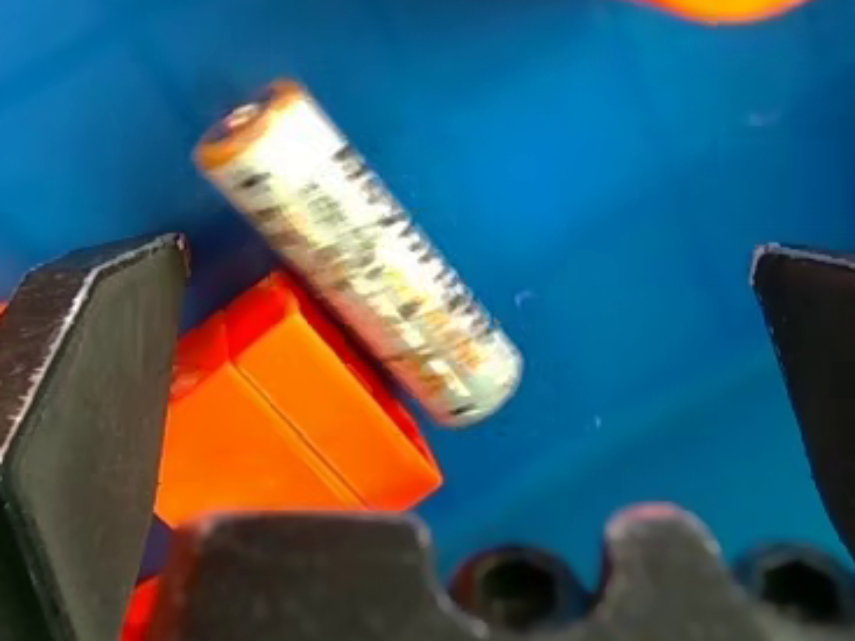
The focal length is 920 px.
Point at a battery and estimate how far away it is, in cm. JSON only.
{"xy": [276, 157], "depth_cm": 9.9}
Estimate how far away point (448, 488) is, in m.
0.139
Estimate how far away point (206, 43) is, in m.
0.107
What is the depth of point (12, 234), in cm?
10.9
